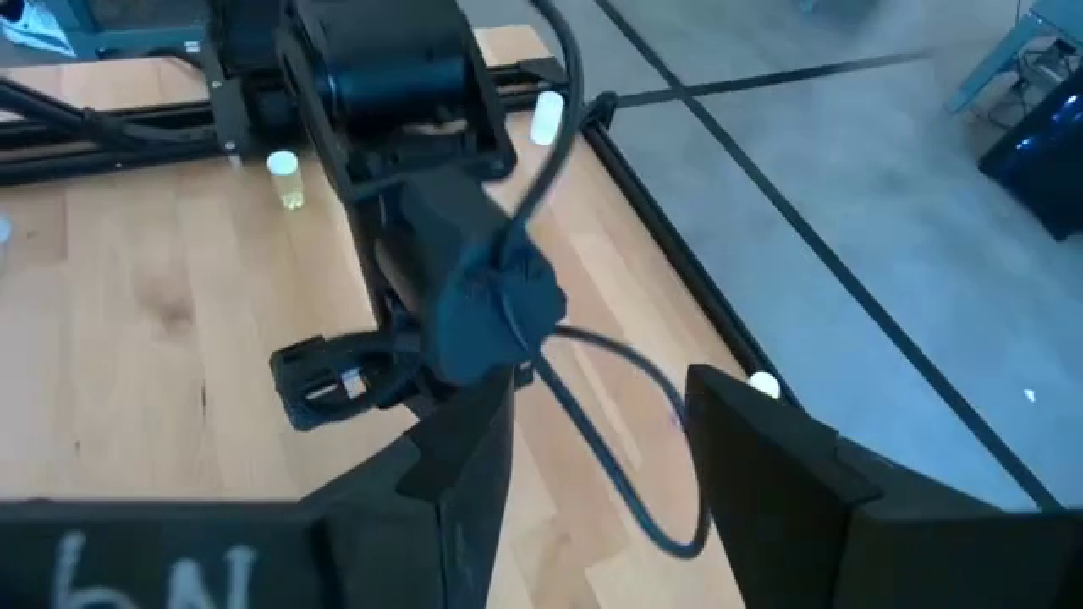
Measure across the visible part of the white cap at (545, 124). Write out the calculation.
Actual span ≈ 6.5 cm
Opposite edges: (542, 143), (552, 92)
Apparent span = √((552 − 542)² + (143 − 92)²) = 52 px
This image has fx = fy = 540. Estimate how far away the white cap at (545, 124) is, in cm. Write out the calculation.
Depth = focal length × actual span / apparent span = 540 × 6.5 / 52 = 67.5 cm
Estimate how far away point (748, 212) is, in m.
2.006
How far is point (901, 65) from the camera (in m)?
2.912
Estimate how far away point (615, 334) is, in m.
0.562
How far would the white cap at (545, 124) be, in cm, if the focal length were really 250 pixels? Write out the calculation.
Depth = focal length × actual span / apparent span = 250 × 6.5 / 52 = 31.2 cm
